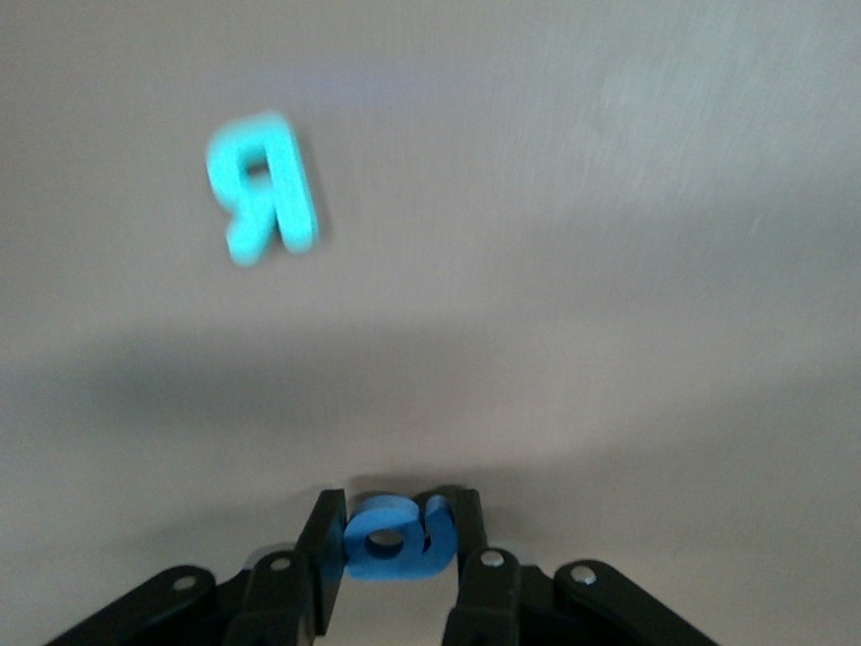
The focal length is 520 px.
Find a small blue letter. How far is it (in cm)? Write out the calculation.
Pixel: (258, 140)
Endpoints: (242, 120), (272, 234)
Size in pixels = sqrt((272 - 242)**2 + (234 - 120)**2) = 118 px
Actual size ~ 3.5 cm
Depth = focal length * actual size / size in pixels = 520 * 3.5 / 118 = 15.4 cm
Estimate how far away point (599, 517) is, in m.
0.164
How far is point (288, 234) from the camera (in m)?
0.149
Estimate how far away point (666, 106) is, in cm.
14.4
